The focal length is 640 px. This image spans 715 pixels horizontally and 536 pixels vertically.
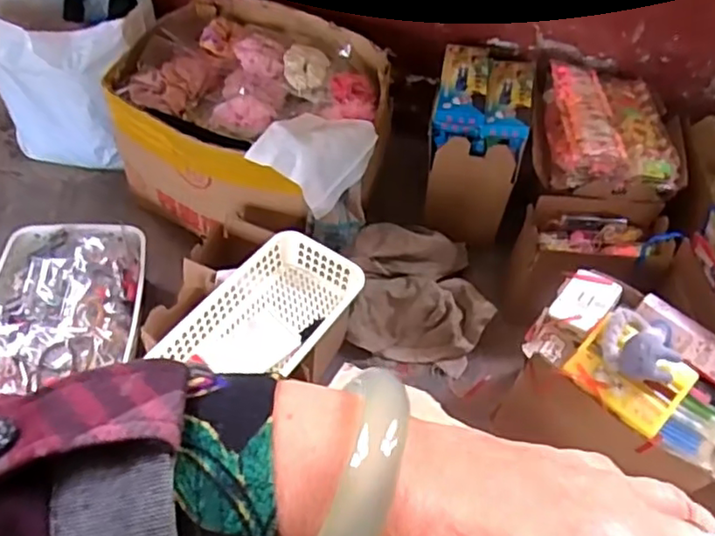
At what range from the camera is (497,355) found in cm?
97.9

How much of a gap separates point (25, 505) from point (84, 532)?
17 millimetres

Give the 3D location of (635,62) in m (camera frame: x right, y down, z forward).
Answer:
(0.472, -0.349, 1.083)

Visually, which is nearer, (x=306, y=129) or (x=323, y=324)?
(x=323, y=324)

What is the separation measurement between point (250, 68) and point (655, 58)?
67.7 cm

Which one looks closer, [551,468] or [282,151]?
[551,468]

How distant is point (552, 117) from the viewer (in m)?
1.003

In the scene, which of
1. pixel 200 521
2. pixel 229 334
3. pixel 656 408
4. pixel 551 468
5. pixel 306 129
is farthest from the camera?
pixel 306 129

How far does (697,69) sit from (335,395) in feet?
3.747

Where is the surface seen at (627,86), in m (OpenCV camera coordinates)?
(0.446, -0.300, 1.056)

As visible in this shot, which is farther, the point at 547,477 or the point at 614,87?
the point at 614,87

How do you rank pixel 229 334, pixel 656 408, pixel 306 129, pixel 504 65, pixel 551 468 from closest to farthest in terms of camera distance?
pixel 551 468, pixel 656 408, pixel 229 334, pixel 306 129, pixel 504 65

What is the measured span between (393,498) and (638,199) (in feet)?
2.985

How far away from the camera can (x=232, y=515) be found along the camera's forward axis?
0.490 feet

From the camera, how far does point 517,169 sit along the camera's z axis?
38.45 inches

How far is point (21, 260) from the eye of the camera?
89.5cm

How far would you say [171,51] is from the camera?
37.39 inches

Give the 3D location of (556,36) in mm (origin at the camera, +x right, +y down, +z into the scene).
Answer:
(334, -389, 1070)

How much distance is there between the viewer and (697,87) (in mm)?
1111

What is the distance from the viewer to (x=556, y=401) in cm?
74.4

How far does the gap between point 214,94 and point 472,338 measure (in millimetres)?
529

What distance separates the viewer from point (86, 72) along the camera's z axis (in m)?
0.997

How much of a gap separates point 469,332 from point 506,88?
386 mm
